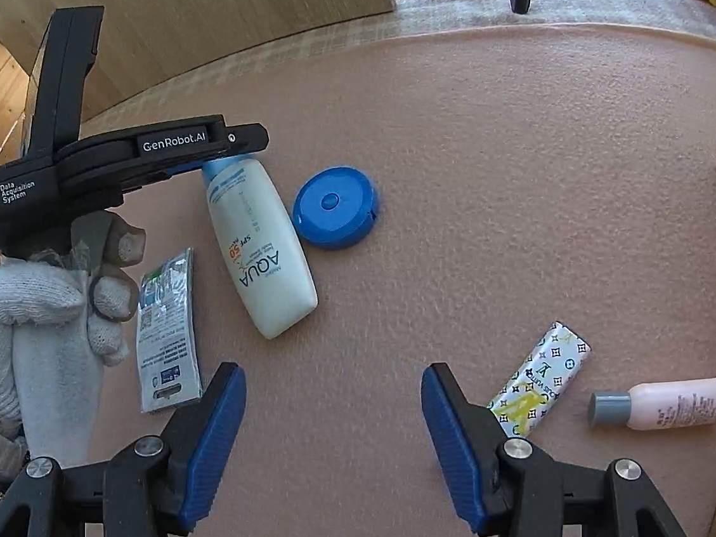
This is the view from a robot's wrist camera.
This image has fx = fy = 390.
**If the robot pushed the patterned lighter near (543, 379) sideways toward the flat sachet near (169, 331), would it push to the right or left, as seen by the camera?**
left

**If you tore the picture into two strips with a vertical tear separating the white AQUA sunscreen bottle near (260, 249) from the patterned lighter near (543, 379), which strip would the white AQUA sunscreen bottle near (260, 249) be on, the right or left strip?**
left

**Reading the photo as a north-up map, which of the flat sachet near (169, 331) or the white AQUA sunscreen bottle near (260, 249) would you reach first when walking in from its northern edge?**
the white AQUA sunscreen bottle

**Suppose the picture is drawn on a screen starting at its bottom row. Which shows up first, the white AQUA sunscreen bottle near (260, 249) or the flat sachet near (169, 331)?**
the flat sachet

